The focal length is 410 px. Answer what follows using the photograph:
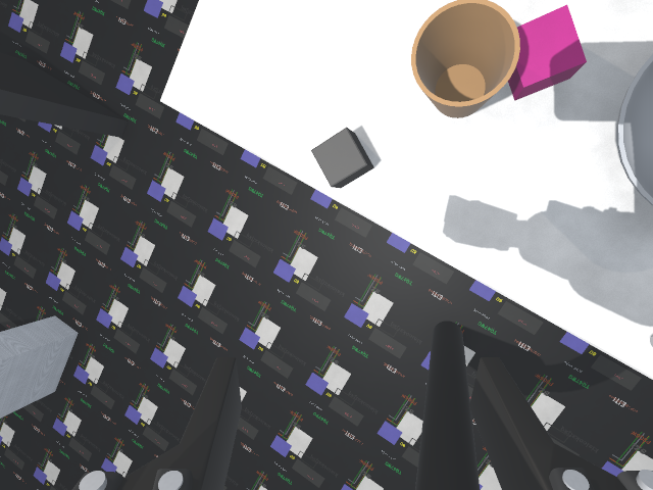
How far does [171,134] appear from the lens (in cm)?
149.4

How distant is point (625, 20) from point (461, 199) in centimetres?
17.7

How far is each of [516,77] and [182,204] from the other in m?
1.378

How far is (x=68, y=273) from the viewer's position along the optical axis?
1697mm

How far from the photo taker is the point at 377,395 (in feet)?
4.519

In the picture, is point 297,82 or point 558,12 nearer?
point 558,12

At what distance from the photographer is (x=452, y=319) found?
1282mm

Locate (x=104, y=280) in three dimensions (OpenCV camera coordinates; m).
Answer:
(-0.888, 0.141, 1.649)

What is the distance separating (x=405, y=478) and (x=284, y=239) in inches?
35.39

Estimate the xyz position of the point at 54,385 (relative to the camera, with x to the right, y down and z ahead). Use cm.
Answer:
(-115.9, 59.8, 175.6)

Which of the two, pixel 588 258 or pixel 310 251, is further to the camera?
pixel 310 251

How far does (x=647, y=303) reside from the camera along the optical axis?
0.330 meters

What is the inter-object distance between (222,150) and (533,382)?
124.8cm

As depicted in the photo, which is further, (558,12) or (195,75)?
(195,75)

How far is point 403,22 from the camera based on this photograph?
0.359m

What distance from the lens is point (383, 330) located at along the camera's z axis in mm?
1348

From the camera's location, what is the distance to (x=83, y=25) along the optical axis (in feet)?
5.094
